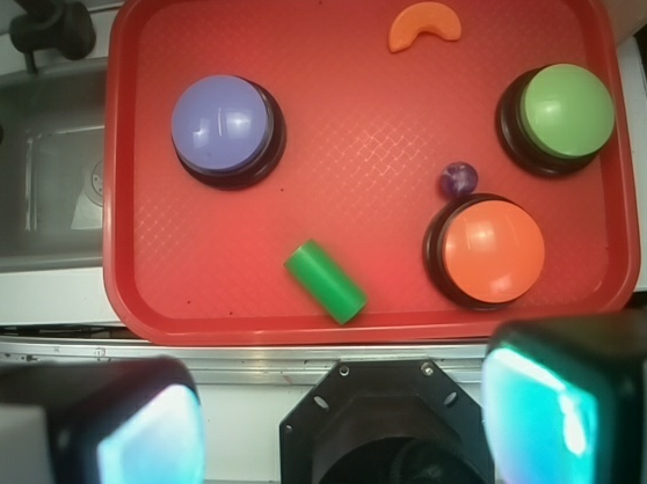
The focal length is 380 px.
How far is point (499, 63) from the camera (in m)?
0.308
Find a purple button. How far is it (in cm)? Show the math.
Position in the image: (223, 127)
Edges: (227, 75), (227, 188)
Size in pixels = 188 - 75 = 113 px
Physical size ≈ 8.2 cm
Depth = focal length · physical size / size in pixels = 380 · 8.2 / 113 = 27.6 cm
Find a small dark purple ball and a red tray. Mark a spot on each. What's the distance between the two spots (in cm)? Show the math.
Small dark purple ball: pixel (459, 176), depth ≈ 27.4 cm
Red tray: pixel (136, 307), depth ≈ 28.5 cm
Difference in the image plane ≈ 26.0 cm
Depth difference = 28.5 - 27.4 = 1.1 cm
Total distance = √(difference in the image plane² + depth difference²) = √(26.0² + 1.1²) = 26.0 cm
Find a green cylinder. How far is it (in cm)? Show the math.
Position in the image: (328, 281)
Edges: (295, 250), (358, 313)
Size in pixels = √((358 - 295)² + (313 - 250)²) = 89 px
Physical size ≈ 6.4 cm
Depth = focal length · physical size / size in pixels = 380 · 6.4 / 89 = 27.3 cm
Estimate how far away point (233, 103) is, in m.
0.271
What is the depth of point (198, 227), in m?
0.298
